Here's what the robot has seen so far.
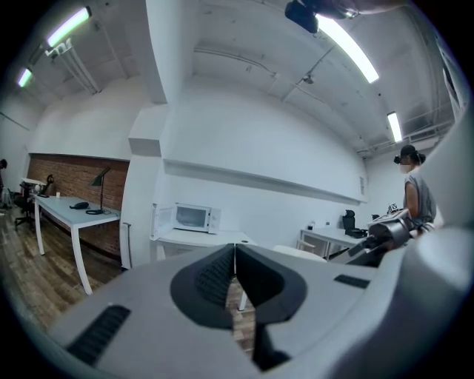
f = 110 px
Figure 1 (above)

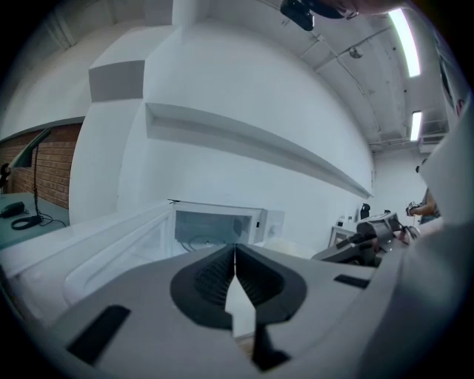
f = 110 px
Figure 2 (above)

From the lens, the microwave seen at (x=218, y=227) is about 0.63 metres away.
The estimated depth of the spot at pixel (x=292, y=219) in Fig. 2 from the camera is 0.95 metres.
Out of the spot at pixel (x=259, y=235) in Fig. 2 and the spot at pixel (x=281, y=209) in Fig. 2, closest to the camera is the spot at pixel (x=259, y=235) in Fig. 2.
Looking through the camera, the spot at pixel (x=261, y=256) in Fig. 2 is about 0.08 metres away.
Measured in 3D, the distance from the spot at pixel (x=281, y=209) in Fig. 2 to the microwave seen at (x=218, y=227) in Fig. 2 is 0.55 metres.
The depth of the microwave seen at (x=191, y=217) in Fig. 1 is 1.06 metres.
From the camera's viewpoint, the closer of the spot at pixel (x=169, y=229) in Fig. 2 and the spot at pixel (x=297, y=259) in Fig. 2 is the spot at pixel (x=297, y=259) in Fig. 2.
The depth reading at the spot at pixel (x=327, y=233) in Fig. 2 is 1.21 metres.
